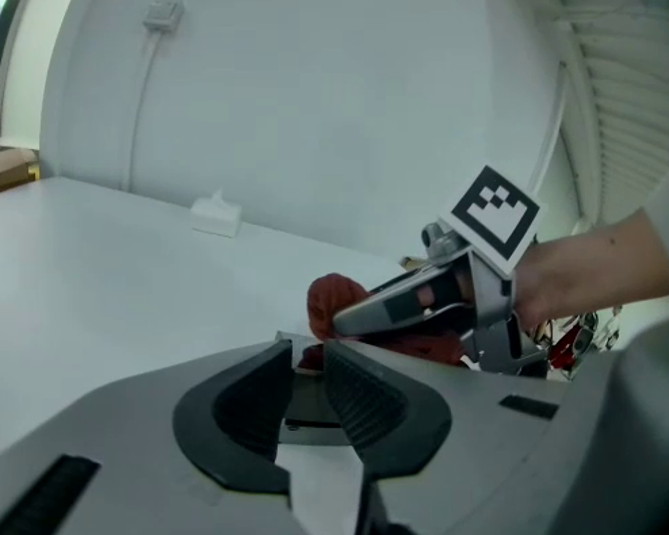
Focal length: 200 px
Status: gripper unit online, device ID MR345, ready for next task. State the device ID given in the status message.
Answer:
The device ID is MR345.
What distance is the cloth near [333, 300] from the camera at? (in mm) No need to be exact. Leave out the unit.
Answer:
190
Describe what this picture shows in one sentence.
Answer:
A person's hand works a gripper bearing a black-and-white square marker near a crumpled reddish cloth on a white table, with another gripper's black jaws in the foreground.
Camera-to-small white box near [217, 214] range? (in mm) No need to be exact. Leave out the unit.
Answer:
354
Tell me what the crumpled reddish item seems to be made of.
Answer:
Soft fabric
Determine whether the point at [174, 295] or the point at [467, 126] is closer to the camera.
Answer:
point at [174, 295]
